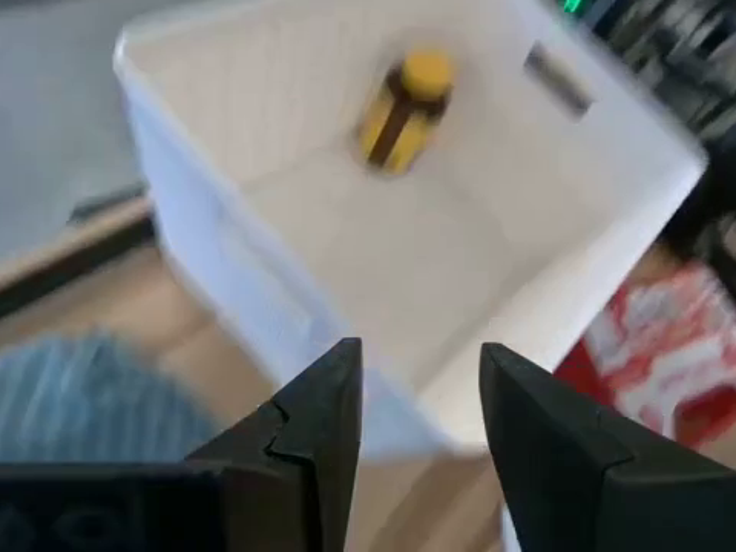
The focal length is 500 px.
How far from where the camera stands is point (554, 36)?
44.6 cm

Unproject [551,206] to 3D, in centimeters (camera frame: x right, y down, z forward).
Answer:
(19.6, -7.4, 52.4)

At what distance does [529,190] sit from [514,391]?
0.485 m

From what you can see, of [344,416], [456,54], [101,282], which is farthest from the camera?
[456,54]

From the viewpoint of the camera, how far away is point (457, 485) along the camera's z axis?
45.1cm

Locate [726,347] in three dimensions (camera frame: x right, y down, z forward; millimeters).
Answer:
(388, 77, 521)

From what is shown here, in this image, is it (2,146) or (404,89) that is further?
(2,146)

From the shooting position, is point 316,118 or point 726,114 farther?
point 726,114

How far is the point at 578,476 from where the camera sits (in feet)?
0.209

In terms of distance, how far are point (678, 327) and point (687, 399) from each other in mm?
78

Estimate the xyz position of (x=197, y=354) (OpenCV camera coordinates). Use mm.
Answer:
(-146, 68, 430)

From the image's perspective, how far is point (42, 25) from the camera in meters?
1.553

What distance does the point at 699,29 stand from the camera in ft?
7.317

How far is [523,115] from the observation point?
498mm

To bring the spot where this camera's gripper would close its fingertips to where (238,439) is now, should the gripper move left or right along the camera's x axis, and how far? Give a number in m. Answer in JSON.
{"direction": "left", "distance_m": 0.030}

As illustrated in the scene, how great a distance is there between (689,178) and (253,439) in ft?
1.512

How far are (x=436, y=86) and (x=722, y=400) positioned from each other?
0.435 meters

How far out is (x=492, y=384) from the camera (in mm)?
96

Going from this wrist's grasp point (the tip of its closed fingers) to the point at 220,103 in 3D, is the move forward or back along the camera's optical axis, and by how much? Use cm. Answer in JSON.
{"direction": "forward", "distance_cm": 25.1}

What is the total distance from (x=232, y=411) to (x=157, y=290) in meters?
0.128

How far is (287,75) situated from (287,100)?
0.026 m

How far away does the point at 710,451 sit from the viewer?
1.848 feet

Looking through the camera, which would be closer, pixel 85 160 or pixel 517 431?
pixel 517 431

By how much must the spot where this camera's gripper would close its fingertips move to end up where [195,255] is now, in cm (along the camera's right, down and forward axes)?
(-13.8, -3.5, 25.3)

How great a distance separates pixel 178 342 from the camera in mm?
430

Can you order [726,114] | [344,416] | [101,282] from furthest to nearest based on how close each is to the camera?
1. [726,114]
2. [101,282]
3. [344,416]

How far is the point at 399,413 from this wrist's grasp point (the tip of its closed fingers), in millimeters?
145
